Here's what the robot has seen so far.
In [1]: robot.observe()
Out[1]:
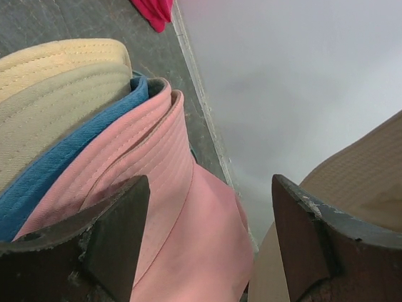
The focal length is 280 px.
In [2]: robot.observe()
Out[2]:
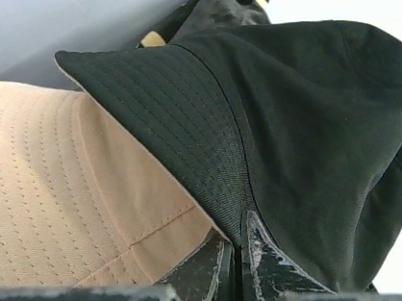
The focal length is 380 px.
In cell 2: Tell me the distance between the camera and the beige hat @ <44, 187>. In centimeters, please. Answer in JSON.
{"result_cm": 17.3}
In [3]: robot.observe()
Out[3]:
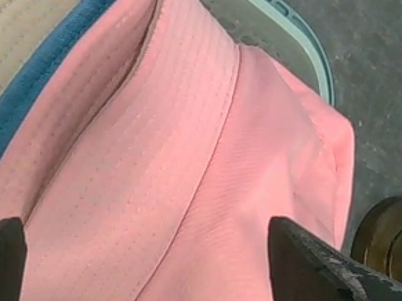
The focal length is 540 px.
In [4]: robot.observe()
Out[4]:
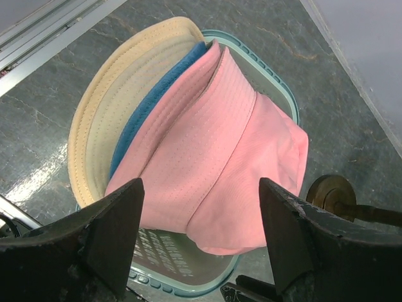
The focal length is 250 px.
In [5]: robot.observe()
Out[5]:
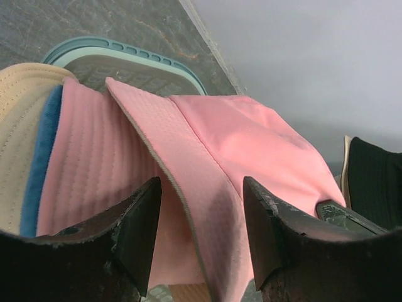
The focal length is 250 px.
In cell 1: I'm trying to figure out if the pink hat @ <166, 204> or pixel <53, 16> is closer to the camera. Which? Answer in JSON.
{"result": "pink hat @ <166, 204>"}
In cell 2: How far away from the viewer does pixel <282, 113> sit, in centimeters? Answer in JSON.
{"result_cm": 20.4}
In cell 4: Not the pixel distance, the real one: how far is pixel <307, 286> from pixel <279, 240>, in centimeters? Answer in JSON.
{"result_cm": 2.8}
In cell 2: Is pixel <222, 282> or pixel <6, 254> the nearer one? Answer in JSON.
{"result": "pixel <222, 282>"}
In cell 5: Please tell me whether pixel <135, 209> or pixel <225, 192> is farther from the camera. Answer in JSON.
{"result": "pixel <225, 192>"}
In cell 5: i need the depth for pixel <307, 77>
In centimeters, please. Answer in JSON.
{"result_cm": 61.5}
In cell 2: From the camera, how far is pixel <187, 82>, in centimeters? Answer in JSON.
{"result_cm": 16.9}
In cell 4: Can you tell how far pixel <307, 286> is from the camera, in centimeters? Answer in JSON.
{"result_cm": 8.0}
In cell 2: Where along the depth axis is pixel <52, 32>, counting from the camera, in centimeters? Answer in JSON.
{"result_cm": 57.1}
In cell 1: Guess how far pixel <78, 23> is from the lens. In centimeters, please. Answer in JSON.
{"result_cm": 42.2}
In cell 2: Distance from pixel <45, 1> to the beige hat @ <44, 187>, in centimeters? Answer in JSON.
{"result_cm": 40.0}
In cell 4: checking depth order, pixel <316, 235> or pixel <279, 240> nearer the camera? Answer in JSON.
{"result": "pixel <316, 235>"}
